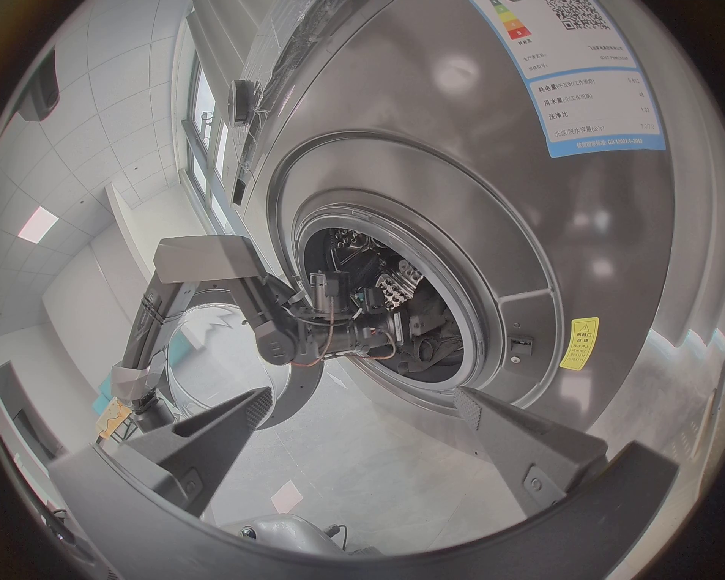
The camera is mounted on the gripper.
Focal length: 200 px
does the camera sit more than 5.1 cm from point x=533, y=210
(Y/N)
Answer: Y
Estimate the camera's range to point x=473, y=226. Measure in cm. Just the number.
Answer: 11
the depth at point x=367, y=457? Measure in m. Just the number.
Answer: 0.49
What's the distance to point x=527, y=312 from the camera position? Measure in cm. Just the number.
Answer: 12
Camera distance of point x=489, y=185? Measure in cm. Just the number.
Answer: 9
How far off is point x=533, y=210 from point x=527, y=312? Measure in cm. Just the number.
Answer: 8
